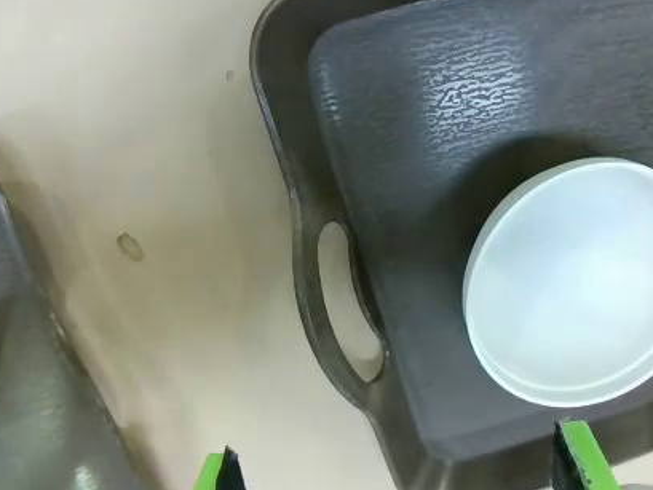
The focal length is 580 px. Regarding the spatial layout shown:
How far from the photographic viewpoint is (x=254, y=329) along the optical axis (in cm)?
28.7

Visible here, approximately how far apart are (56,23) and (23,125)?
0.163 feet

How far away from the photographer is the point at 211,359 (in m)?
0.291

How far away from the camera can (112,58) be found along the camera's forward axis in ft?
0.771

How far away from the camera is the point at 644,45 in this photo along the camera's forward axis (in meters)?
0.240

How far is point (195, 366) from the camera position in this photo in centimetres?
29.2

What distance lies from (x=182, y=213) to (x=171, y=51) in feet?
0.241

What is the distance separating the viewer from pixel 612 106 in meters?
0.251

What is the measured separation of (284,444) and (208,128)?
0.178 metres

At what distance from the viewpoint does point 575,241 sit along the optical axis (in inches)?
9.59

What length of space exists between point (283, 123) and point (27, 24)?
0.128m

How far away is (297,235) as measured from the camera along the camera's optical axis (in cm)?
24.4

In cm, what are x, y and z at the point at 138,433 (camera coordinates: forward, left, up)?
(30.8, 10.9, -10.7)

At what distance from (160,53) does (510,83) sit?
0.156m

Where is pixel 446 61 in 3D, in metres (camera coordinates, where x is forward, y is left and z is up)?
(0.241, -0.051, 0.080)

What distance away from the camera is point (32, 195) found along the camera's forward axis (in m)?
0.255

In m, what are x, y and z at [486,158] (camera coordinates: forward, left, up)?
(0.258, -0.073, 0.040)

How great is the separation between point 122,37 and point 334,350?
0.168 meters

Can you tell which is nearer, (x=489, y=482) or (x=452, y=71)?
(x=452, y=71)

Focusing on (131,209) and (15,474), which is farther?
(15,474)
